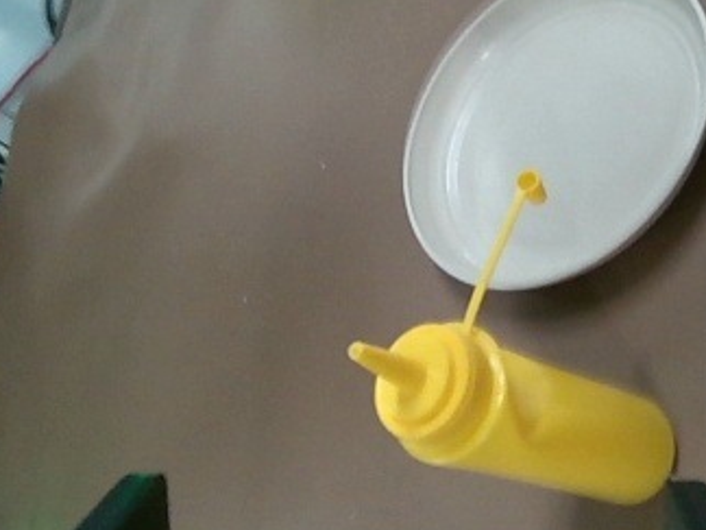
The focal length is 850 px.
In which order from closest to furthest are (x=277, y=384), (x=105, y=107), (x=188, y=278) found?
1. (x=277, y=384)
2. (x=188, y=278)
3. (x=105, y=107)

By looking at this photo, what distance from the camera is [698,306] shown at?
36.0cm

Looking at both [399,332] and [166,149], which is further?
[166,149]

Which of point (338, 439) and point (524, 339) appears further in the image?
point (338, 439)

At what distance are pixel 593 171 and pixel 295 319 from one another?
232 millimetres

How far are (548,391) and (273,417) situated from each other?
0.282 meters

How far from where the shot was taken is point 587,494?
328mm

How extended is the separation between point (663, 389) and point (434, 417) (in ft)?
0.459

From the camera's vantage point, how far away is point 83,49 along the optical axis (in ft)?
3.462

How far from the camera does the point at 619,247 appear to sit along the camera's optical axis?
1.231 ft

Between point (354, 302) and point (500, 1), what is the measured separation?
204mm

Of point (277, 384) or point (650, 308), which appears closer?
point (650, 308)

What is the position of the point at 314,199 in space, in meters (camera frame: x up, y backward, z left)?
(0.046, -0.600, 0.025)

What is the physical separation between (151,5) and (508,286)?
0.686 meters

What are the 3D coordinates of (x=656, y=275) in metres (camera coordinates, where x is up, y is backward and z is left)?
(-0.006, -0.380, -0.141)

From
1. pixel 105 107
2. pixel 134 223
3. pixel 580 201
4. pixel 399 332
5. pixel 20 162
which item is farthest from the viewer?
pixel 20 162

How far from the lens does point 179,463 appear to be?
60.1cm

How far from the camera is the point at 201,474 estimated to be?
0.579 metres

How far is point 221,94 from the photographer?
2.486 feet

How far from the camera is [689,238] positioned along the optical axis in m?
0.374

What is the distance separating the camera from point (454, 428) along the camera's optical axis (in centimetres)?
27.1

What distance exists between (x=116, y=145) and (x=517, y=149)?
0.531m

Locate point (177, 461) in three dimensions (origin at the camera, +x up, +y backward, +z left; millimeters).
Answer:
(-131, -604, 115)
